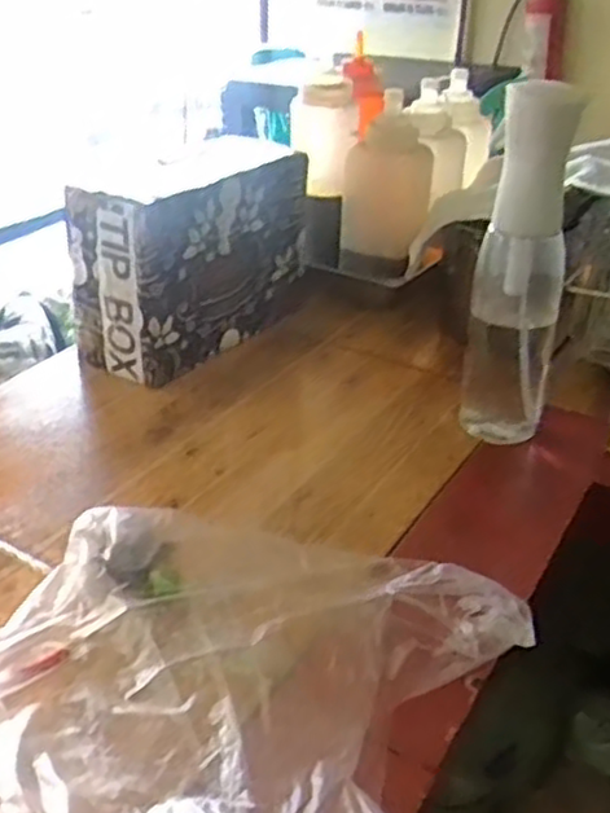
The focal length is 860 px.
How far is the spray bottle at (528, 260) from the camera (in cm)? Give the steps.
Edge pixels: (551, 81), (491, 443)
Actual size ≈ 28.0 cm
Size in pixels = √((551 - 491)² + (443 - 81)²) = 367 px
Distance = focal length × actual size / size in pixels = 860 × 28.0 / 367 = 65.6 cm
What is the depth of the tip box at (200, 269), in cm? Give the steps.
Edge pixels: (73, 269), (302, 269)
Actual size ≈ 22.1 cm
Size in pixels = 302 - 73 = 229 px
Distance = focal length × actual size / size in pixels = 860 × 22.1 / 229 = 83.0 cm
